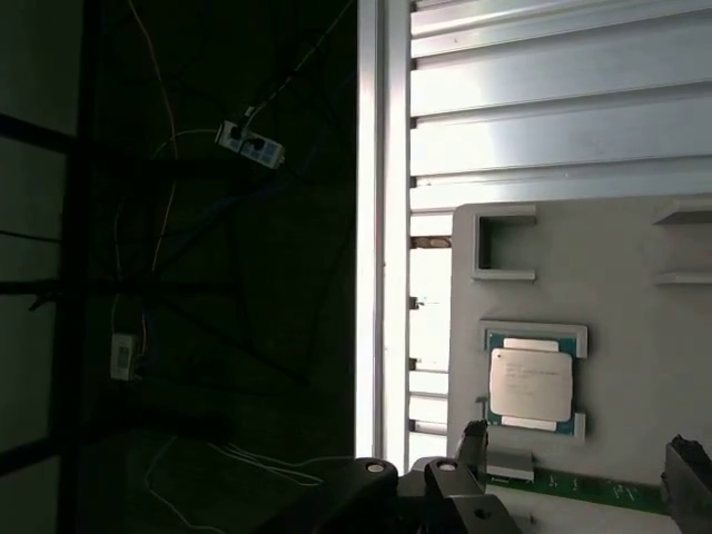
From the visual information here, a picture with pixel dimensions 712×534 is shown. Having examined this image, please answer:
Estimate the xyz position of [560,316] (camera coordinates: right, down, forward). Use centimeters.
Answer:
(10.1, 2.0, 21.4)

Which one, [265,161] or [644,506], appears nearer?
[644,506]

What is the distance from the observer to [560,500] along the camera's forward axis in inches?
8.24

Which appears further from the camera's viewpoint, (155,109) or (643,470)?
(155,109)

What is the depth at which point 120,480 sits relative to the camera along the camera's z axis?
1.345 m

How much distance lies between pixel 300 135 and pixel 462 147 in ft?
3.220

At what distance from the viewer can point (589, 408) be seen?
20.8 cm

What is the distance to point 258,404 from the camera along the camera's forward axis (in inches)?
46.69

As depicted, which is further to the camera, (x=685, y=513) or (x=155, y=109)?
(x=155, y=109)

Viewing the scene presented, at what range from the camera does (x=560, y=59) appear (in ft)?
0.739

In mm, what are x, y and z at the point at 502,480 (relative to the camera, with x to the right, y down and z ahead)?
(75, 103, 220)

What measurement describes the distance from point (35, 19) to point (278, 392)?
4.106ft

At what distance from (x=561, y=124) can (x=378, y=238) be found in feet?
0.373

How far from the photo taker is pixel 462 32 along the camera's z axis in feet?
0.789

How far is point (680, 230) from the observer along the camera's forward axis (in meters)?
0.200

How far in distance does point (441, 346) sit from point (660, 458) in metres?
0.114

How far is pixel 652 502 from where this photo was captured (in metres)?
0.195

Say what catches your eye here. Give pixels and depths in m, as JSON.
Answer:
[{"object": "green memory stick", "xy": [579, 485], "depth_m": 0.208}]
